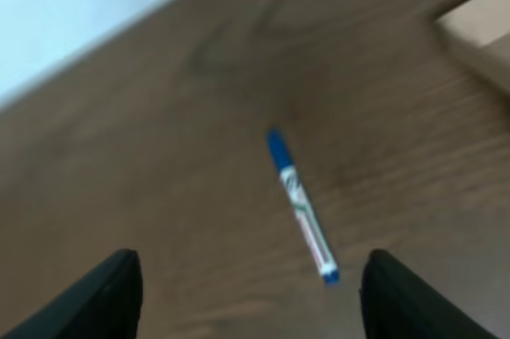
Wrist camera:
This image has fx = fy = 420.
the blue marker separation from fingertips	10 in
